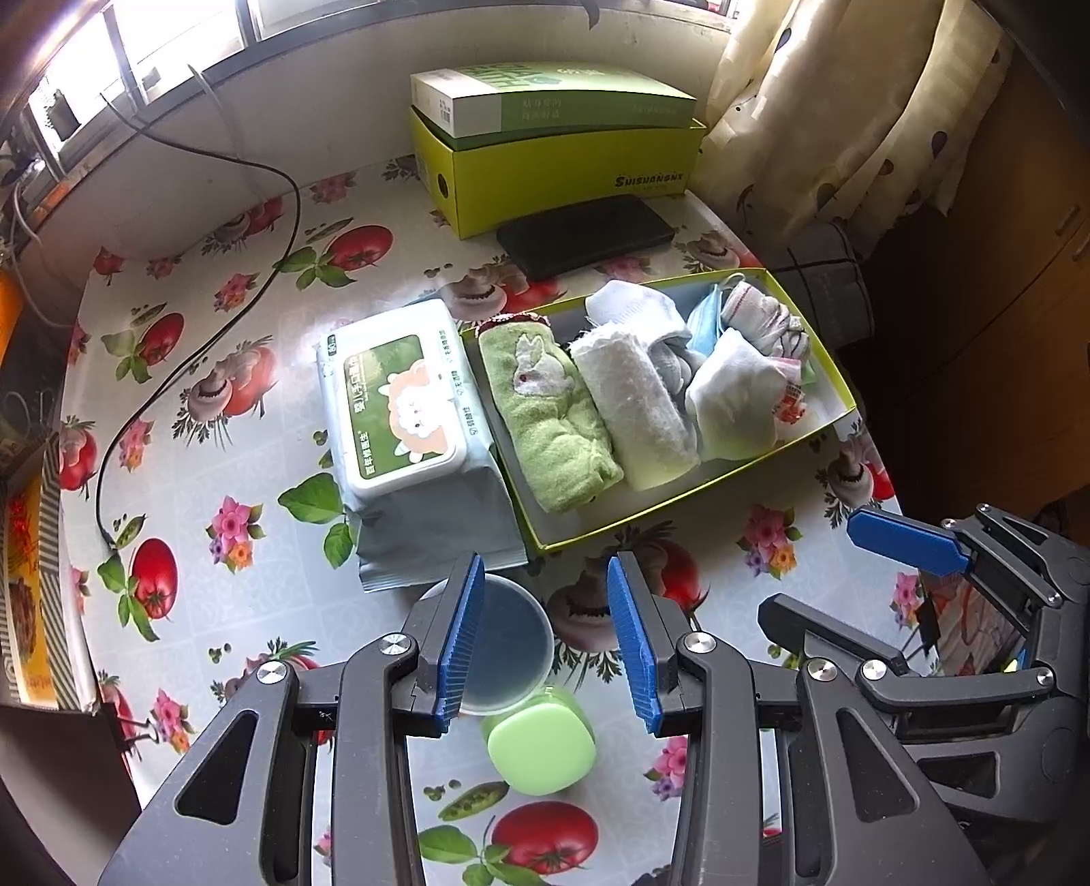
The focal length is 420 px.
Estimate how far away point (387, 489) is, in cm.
19.8
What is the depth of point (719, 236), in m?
0.38
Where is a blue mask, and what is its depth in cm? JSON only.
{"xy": [706, 321], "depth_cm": 29.5}
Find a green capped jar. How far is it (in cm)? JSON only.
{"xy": [542, 740], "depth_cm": 16.5}
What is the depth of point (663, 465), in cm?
24.8
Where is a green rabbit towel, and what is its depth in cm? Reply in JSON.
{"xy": [546, 423], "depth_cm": 22.4}
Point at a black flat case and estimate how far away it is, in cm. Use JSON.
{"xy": [586, 236], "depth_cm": 34.5}
